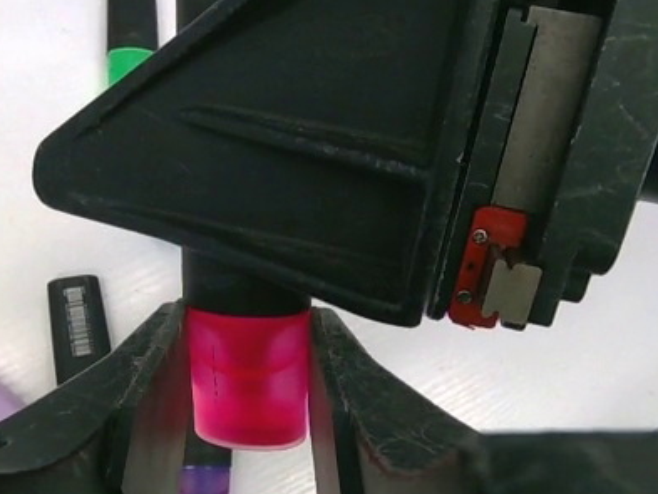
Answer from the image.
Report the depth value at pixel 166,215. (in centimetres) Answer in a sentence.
Pixel 166,215 sits 12cm from the camera.
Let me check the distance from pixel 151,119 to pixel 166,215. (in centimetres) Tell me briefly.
Straight-line distance, pixel 151,119 to pixel 166,215: 2cm.
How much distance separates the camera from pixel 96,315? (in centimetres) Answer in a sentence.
Relative to the camera, pixel 96,315 sits at a depth of 30cm.
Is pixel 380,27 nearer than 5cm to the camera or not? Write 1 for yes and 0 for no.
0
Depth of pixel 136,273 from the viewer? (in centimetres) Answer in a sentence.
The distance from the camera to pixel 136,273 is 32cm.
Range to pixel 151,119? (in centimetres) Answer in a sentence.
The distance between the lens and pixel 151,119 is 12cm.
